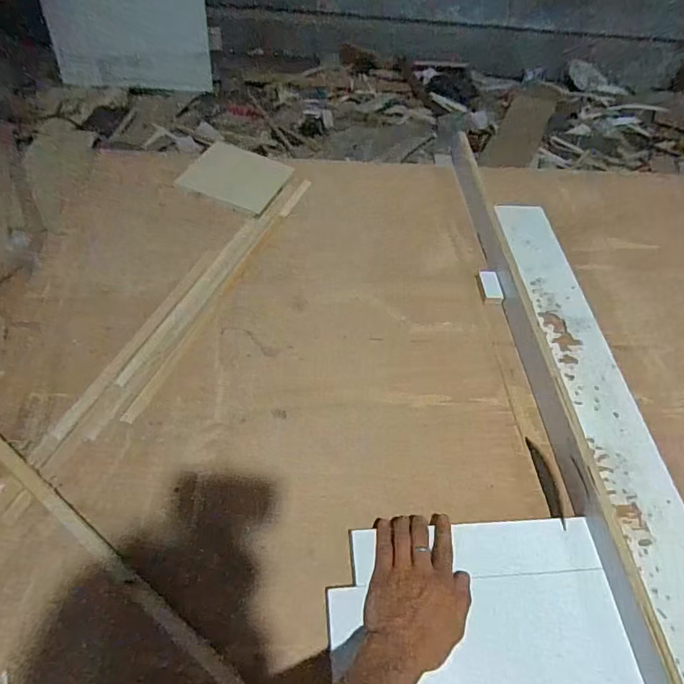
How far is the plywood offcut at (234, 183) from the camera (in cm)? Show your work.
Edge pixels: (174, 183), (293, 169)
Actual span: about 22.9 cm
Span in pixels = sqrt((293 - 174)^2 + (183 - 169)^2) = 120 px
Focal length: about 490 px
Distance = focal length * actual span / span in pixels = 490 * 22.9 / 120 = 93.5 cm
